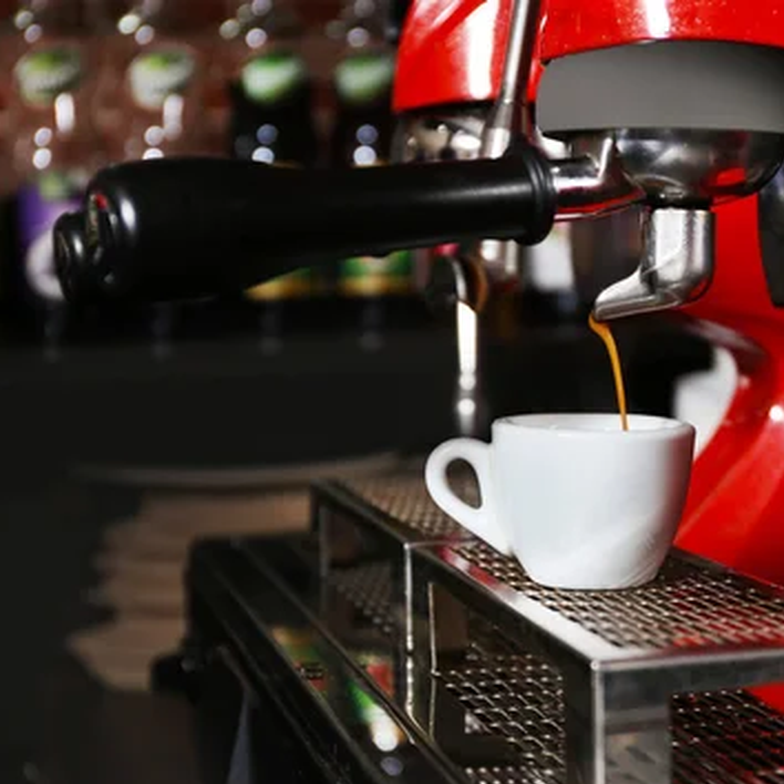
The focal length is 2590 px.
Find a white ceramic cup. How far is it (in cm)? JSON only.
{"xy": [574, 494], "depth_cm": 76.2}
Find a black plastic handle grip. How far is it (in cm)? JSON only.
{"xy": [282, 220], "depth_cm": 69.5}
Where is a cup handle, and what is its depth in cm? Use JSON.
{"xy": [486, 488], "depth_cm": 82.1}
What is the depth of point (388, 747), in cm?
76.6
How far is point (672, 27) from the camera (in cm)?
71.1
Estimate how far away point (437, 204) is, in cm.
71.2
